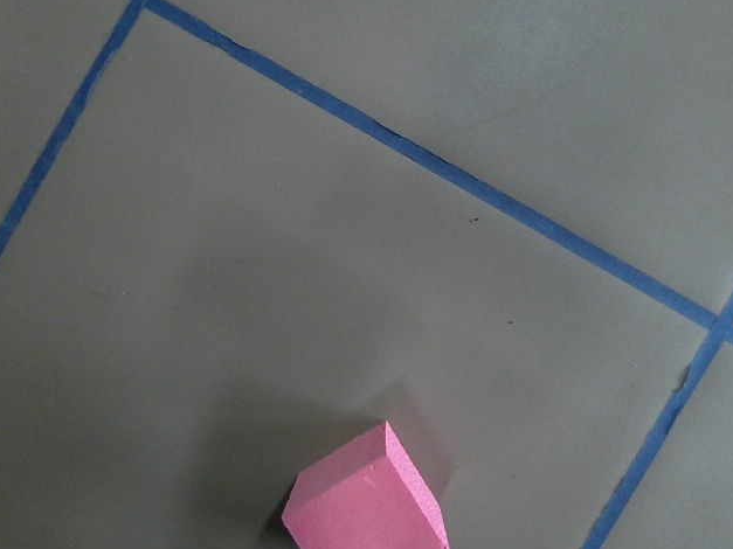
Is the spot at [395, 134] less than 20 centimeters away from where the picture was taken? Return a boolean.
false
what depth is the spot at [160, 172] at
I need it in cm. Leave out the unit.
31.7
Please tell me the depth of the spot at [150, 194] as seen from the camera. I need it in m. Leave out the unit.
0.316
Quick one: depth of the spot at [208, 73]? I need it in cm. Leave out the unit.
31.8
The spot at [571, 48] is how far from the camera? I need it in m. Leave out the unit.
0.317
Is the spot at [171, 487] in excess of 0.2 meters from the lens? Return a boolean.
true
